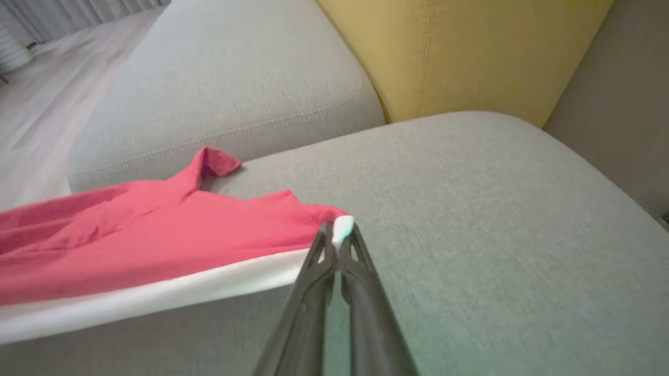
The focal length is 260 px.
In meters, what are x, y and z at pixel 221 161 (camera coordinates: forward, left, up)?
(0.291, 0.129, 0.054)

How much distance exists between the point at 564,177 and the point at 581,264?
98 millimetres

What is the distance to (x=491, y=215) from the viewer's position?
0.686ft

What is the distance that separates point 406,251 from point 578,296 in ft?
0.38

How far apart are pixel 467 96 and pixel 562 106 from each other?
0.23 meters

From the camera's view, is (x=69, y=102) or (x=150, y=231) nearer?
(x=150, y=231)

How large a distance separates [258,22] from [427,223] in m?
0.63

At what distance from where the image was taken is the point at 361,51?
499 millimetres

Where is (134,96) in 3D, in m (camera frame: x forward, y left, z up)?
(0.446, 0.357, 0.199)

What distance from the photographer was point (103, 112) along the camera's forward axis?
445 millimetres

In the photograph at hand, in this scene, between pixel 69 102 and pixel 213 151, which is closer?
pixel 213 151

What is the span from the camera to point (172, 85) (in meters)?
0.45

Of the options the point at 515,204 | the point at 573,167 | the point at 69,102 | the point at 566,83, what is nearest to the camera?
the point at 515,204

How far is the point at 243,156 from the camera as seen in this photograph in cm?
40.6

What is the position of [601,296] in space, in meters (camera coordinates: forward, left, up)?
(0.163, -0.177, -0.059)

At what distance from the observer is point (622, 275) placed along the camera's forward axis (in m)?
0.17

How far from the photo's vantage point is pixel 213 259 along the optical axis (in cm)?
18.7

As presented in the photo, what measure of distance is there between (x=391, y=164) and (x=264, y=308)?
17.7 cm

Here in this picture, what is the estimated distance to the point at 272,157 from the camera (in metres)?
0.30

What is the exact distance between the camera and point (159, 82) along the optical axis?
1.500ft

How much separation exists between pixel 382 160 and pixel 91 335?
28.1 cm

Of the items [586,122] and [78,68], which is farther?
[78,68]

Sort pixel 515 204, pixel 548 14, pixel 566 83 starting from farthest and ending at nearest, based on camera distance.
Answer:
pixel 566 83 → pixel 548 14 → pixel 515 204
